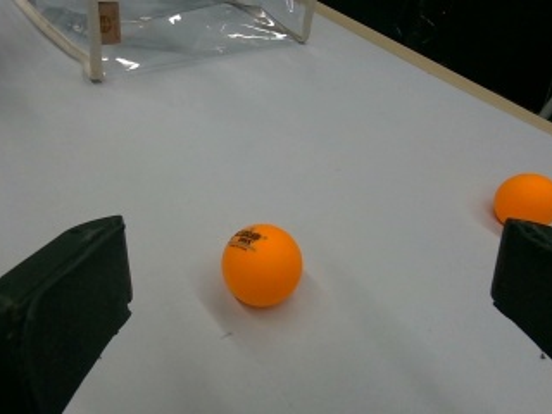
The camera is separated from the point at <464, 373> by 18 centimeters.
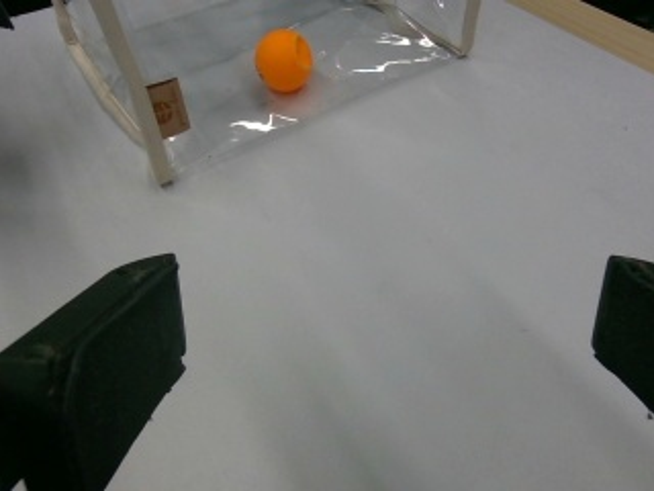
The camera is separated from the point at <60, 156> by 29 centimeters.
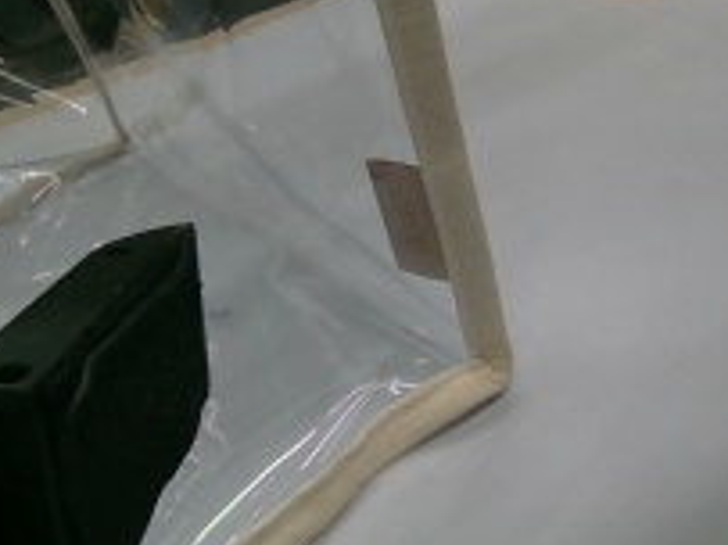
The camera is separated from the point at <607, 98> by 32 centimeters.
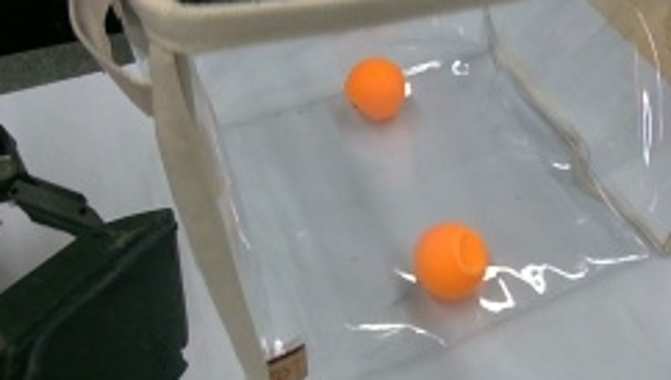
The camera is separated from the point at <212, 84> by 44 centimeters.
